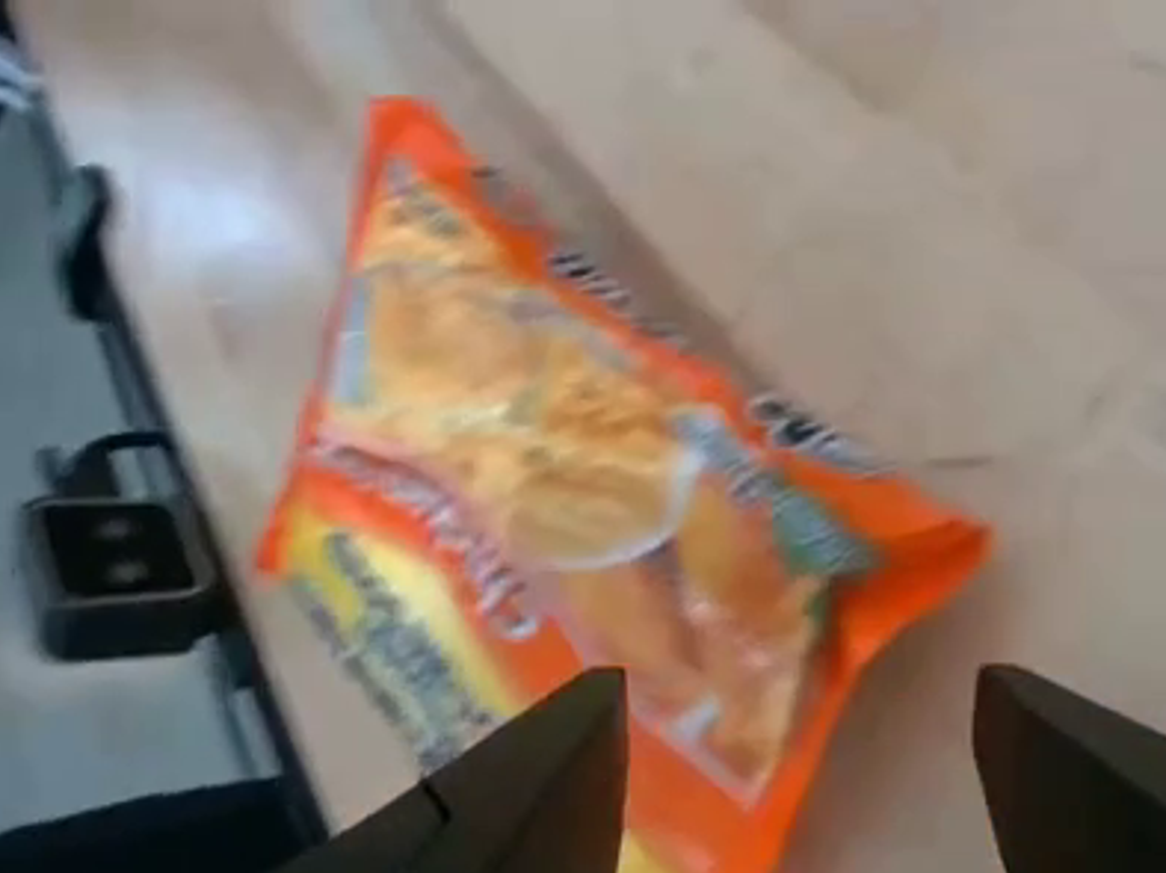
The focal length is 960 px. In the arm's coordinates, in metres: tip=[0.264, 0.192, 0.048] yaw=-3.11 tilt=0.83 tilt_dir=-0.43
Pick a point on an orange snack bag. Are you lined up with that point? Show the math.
Orange snack bag: at (566, 507)
Where the gripper would land if it went straight down: (994, 658)
Error right in the picture ≈ -0.054 m
Error up in the picture ≈ 0.022 m
Picture right, in the arm's axes = (cos(yaw), sin(yaw)) = (cos(-3.11), sin(-3.11)) = (-1.000, -0.032)
Picture up, in the arm's axes = (-sin(yaw), cos(yaw)) = (0.032, -1.000)
Move = error right × picture right + error up × picture up = -0.054 × (-1.000, -0.032) + 0.022 × (0.032, -1.000) = (0.055, -0.020) m
Target = tip + move = (0.264, 0.192) + (0.055, -0.020) = (0.319, 0.172) m
Length of the move = √(0.055² + (-0.020)²) = 0.059 m
Lined up (within 0.02 m)? 0.059 ≥ 0.02, so no
